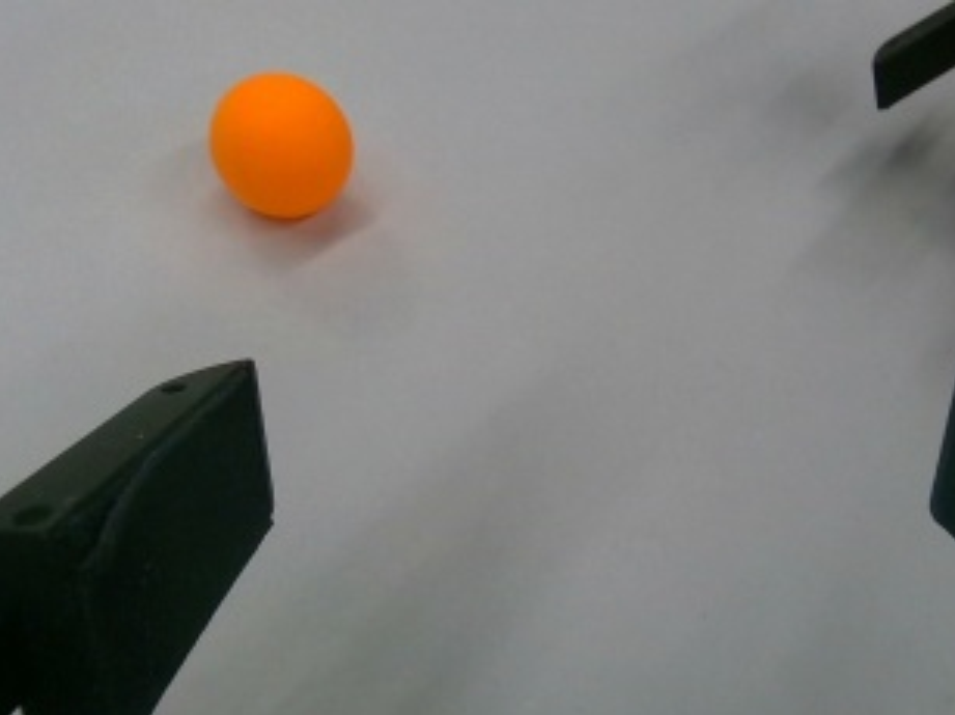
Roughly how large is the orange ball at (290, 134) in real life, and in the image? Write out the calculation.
True span ≈ 3.7 cm
Opposite edges: (235, 190), (327, 98)
Apparent span = √((327 − 235)² + (190 − 98)²) = 130 px
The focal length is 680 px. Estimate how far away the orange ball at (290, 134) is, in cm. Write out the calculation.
Distance = focal length × true span / apparent span = 680 × 3.7 / 130 = 19.4 cm
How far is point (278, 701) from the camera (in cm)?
14.2
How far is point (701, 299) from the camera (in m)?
0.230
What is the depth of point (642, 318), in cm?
21.9
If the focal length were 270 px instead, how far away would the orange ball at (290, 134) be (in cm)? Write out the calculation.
Distance = focal length × true span / apparent span = 270 × 3.7 / 130 = 7.7 cm
